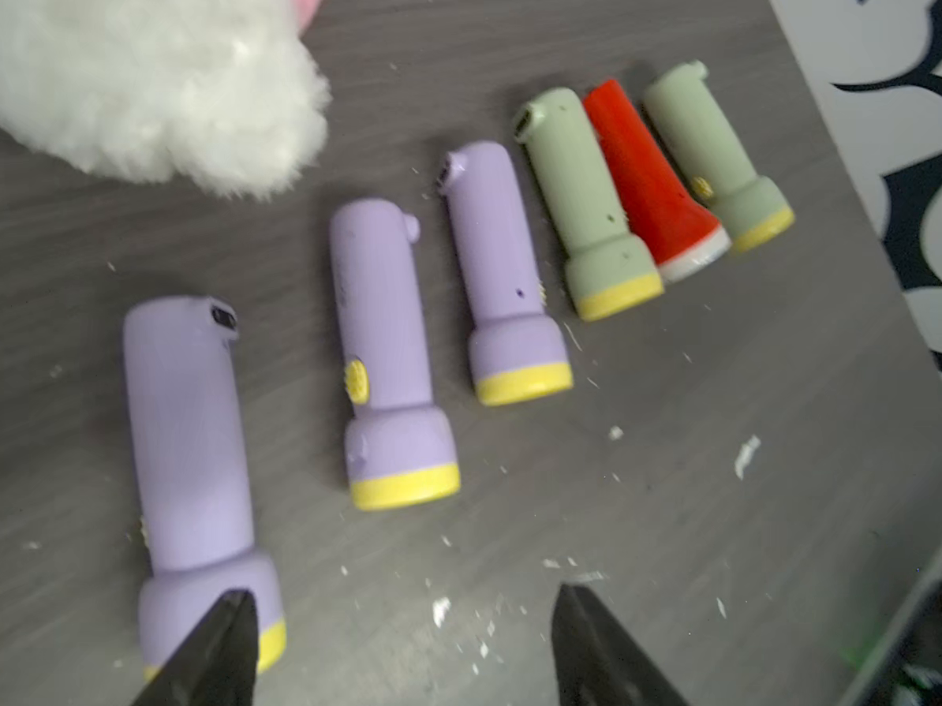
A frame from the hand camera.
**Question:** How close are the fingertips to the purple flashlight at [401, 448], distance-wise (inches)?
**Answer:** 4.2 inches

